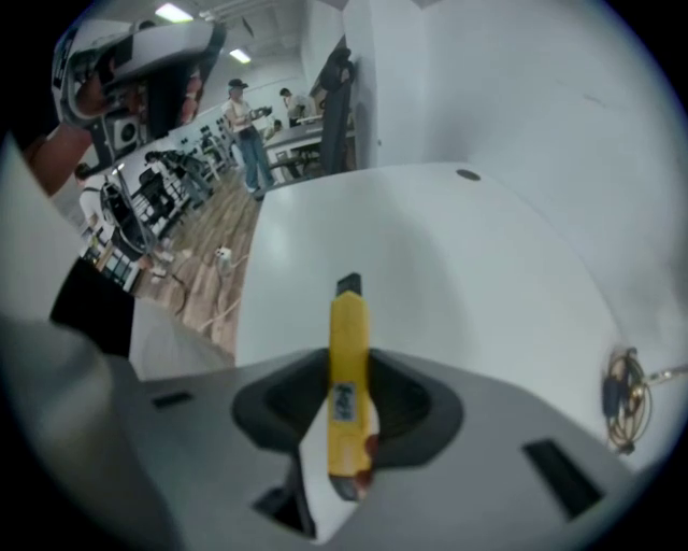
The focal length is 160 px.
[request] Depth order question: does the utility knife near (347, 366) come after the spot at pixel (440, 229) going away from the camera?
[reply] nope
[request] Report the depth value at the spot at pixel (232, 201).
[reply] The depth is 220.0 cm.
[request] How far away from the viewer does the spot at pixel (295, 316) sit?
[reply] It's 16.4 cm away.
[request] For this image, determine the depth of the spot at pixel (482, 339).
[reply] About 13.0 cm from the camera.
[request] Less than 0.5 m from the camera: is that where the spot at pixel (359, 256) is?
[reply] yep
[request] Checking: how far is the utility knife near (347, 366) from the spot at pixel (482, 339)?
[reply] I'd say 14.0 cm.
